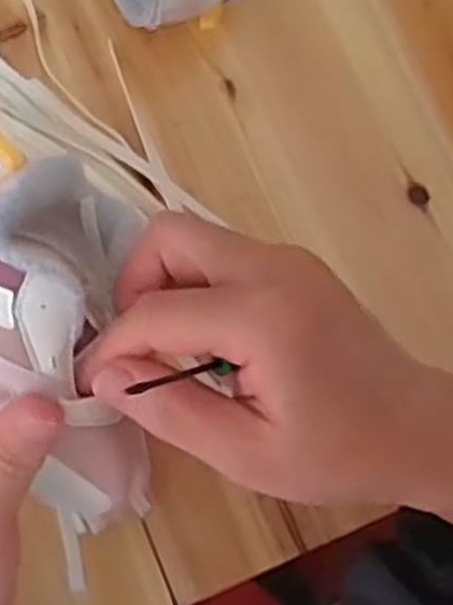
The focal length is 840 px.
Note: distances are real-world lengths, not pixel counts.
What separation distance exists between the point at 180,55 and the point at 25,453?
23.8cm

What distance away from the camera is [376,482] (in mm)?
282

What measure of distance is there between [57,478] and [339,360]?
0.113m

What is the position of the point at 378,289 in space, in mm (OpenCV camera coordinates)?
(73, -8, 422)

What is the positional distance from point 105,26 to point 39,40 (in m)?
0.036

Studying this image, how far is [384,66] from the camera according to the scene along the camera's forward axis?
17.51 inches

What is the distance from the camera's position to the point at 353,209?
16.86 inches

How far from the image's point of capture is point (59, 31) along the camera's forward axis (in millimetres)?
425

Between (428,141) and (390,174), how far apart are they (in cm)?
2.8

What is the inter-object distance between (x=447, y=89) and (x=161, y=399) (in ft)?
0.869

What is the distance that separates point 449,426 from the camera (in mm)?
299

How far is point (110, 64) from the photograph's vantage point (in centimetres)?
42.3

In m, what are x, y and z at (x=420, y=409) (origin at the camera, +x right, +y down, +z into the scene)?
(0.064, 0.034, 0.297)

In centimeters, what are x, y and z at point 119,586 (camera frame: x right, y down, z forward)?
(-4.7, 12.1, 38.3)

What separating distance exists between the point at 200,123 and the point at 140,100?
1.33 inches

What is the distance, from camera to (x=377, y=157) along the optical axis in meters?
0.435

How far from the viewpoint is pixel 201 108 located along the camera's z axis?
43.0 centimetres

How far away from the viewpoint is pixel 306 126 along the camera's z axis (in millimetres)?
433
